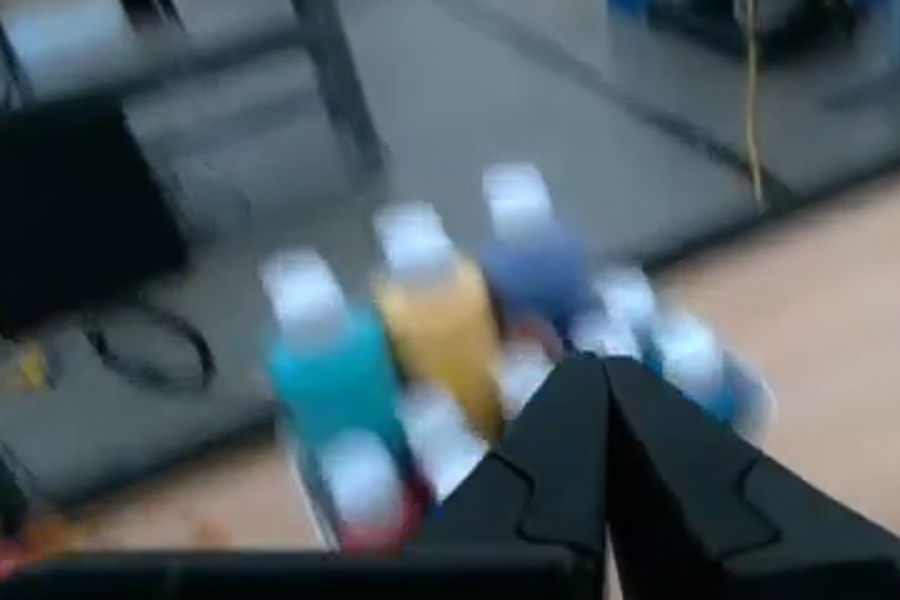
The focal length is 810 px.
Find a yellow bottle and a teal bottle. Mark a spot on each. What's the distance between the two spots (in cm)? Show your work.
Yellow bottle: at (436, 311), depth: about 34.2 cm
Teal bottle: at (331, 363), depth: about 32.2 cm
Difference in the image plane: about 4.4 cm
Depth difference = 34.2 - 32.2 = 2.0 cm
Distance = sqrt(difference in the image plane^2 + depth difference^2) = sqrt(4.4^2 + 2.0^2) = 4.8 cm
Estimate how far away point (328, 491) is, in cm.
33.3
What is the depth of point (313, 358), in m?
0.324
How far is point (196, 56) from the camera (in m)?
2.435
